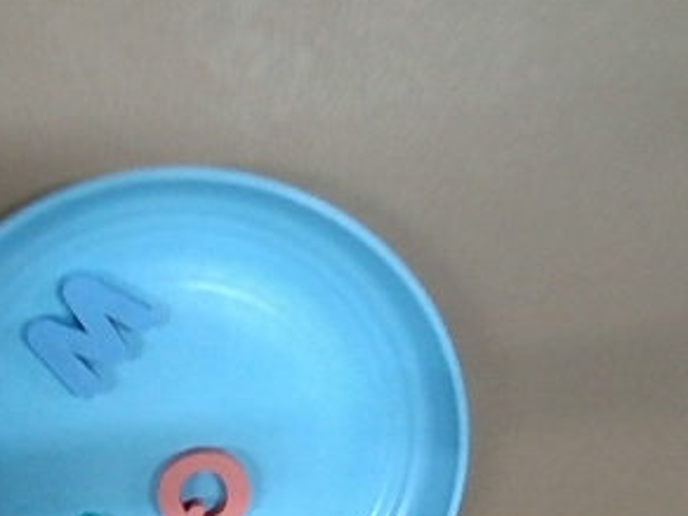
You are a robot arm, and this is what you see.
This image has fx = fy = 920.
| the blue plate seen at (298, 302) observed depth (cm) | 31.7 |
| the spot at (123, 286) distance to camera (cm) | 30.4 |
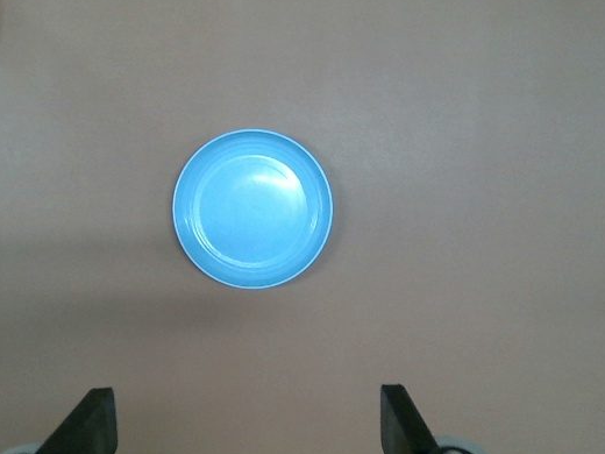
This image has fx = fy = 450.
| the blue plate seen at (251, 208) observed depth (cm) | 57.3 |
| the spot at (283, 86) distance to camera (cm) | 56.7 |
